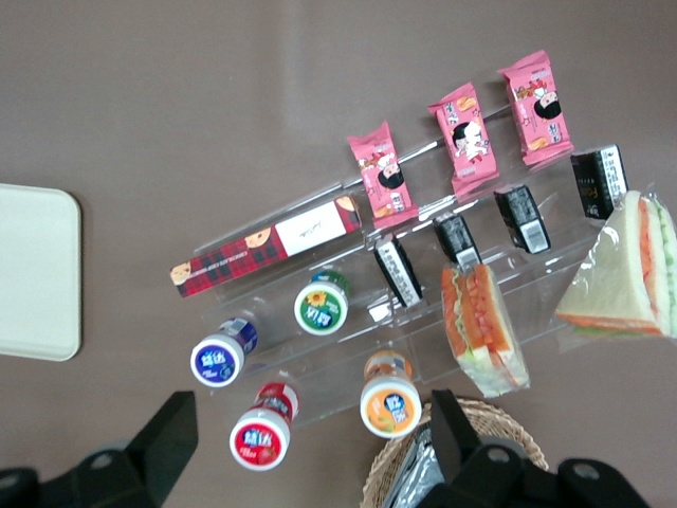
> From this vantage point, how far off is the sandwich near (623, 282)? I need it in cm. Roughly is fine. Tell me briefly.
About 34 centimeters from the camera.
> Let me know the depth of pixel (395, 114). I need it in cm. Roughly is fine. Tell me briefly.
Depth: 55 centimeters.
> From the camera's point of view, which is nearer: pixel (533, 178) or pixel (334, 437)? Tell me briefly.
It looks like pixel (533, 178) is nearer.
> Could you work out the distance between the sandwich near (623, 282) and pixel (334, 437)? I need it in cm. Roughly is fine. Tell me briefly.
Close to 46 centimeters.
